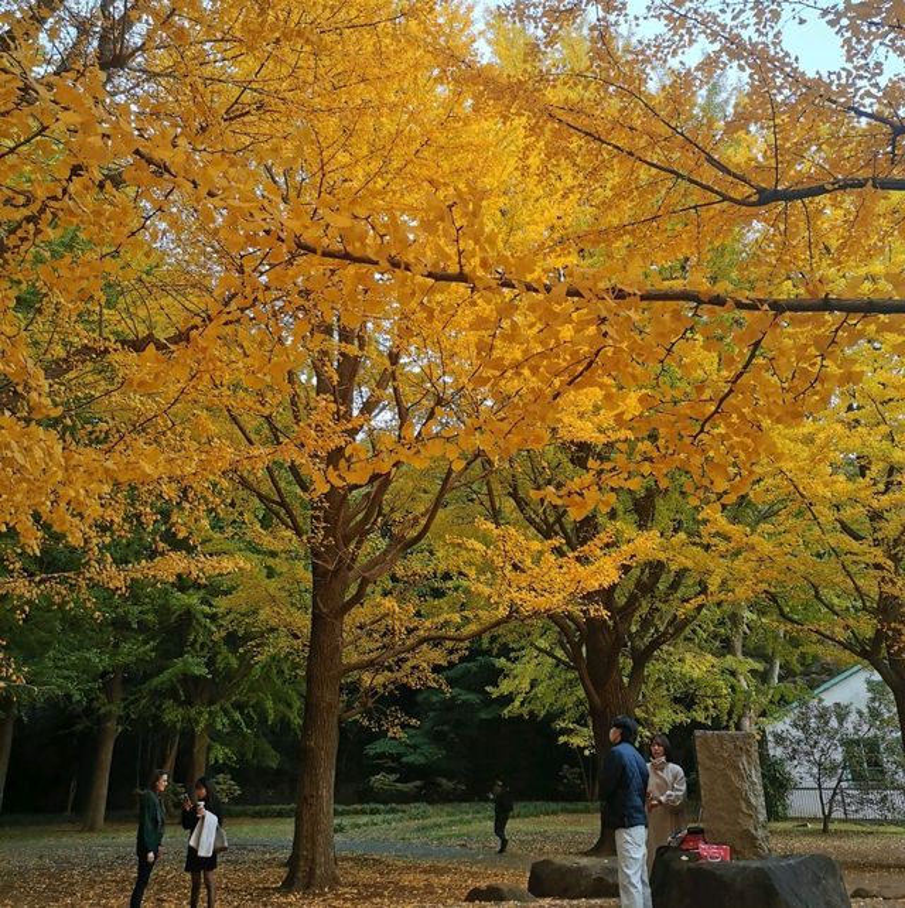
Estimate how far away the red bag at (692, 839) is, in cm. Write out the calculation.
Opposite edges: (678, 839), (705, 839)
Actual span: about 20.1 cm
Span in the image = 705 - 678 = 27 px
Focal length: about 840 px
Distance from the camera = focal length * actual span / span in the image = 840 * 20.1 / 27 = 625.3 cm
